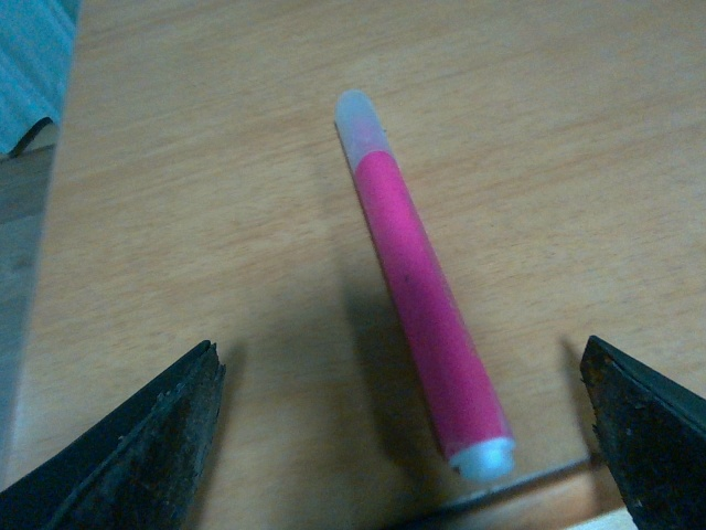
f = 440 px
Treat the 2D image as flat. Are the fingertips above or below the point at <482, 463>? above
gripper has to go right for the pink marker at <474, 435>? yes
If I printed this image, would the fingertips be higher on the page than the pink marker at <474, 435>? yes
